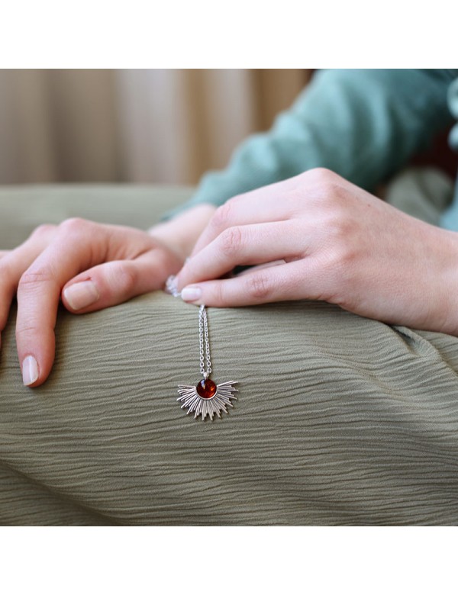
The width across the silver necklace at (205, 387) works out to 1.0 in.
